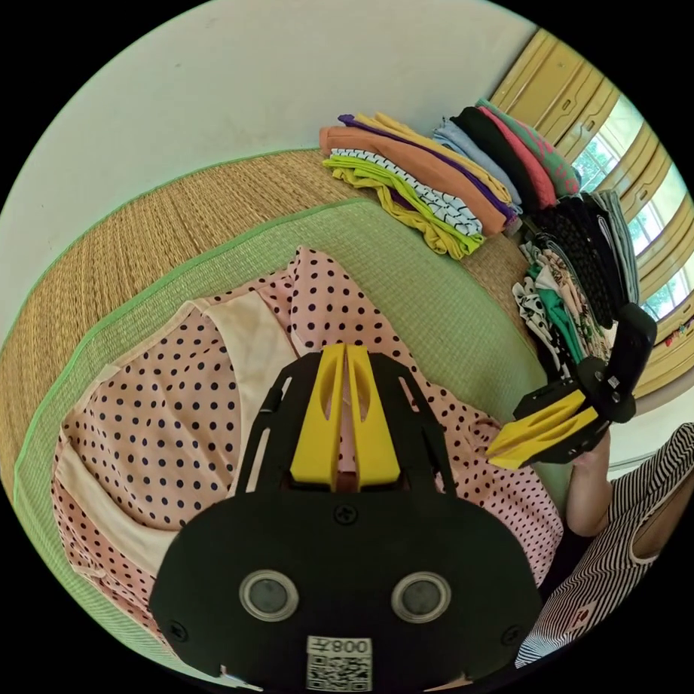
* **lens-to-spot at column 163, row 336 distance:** 16.2cm.
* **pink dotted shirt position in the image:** column 169, row 431
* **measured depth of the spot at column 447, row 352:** 25.1cm.
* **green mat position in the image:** column 426, row 288
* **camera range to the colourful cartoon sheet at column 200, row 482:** Can't see any colourful cartoon sheet.
